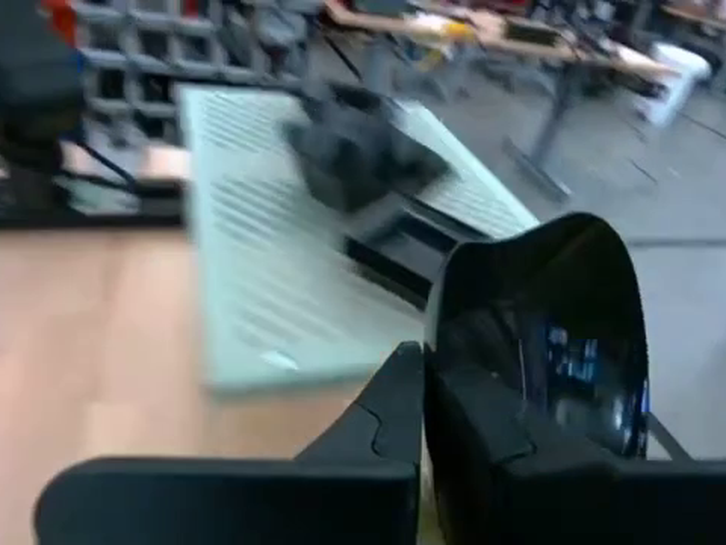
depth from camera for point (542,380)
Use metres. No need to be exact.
It's about 0.12 m away.
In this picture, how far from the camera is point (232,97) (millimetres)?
426 mm, roughly.
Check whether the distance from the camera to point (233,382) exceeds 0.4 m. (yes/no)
no
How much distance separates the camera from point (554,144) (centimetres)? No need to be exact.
Maybe 336 cm.
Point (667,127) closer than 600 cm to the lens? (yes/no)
yes
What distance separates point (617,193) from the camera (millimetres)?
Roughly 2980 mm.
